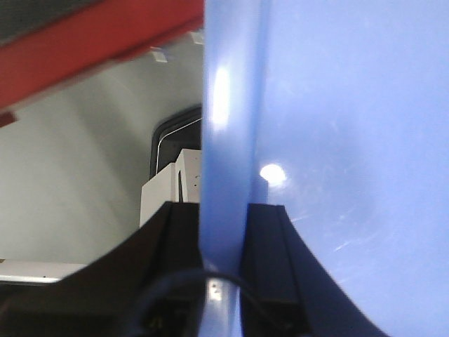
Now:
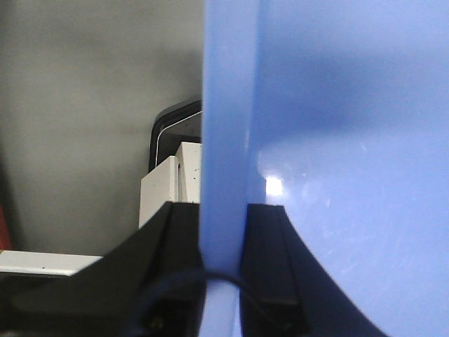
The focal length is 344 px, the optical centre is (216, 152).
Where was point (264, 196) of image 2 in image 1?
[264, 197]
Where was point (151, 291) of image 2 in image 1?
on the gripper
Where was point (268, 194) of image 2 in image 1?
[268, 195]
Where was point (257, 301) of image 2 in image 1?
on the gripper
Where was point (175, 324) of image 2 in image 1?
on the gripper
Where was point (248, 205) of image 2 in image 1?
on the gripper
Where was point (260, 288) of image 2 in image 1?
on the gripper
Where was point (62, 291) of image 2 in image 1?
on the gripper
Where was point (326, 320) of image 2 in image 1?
on the gripper
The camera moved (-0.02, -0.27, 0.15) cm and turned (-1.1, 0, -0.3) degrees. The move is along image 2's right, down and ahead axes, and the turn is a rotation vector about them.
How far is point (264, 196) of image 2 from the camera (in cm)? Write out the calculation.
Match in image 1: (264, 197)
Lens distortion: small
Without the rotation = (264, 197) rotated by (1.1, 0, 0.3) degrees = (264, 191)
Shift in y = 191 - 196 = -5 px, too small to triangulate
Depth ~ 16.7 cm
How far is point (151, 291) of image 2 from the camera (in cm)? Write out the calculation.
Match in image 1: it moves with the camera, so can't triangulate
Depth ~ 7.1 cm
